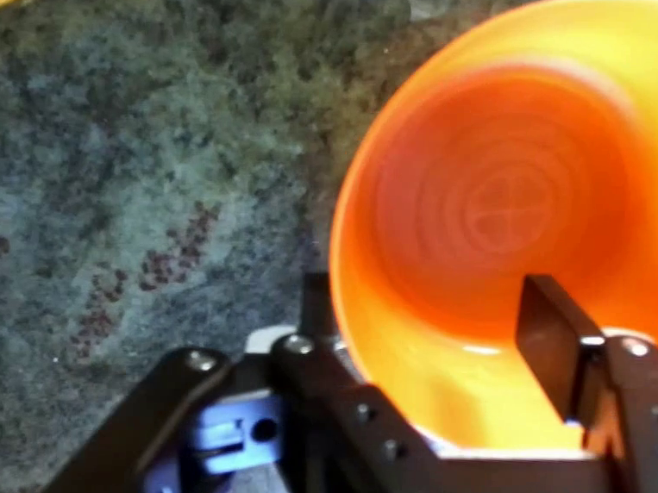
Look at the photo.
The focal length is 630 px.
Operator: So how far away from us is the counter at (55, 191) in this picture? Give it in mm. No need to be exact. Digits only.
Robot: 182
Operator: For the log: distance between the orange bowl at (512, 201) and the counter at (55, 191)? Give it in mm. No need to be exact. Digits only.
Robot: 134
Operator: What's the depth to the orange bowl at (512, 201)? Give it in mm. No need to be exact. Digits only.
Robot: 188
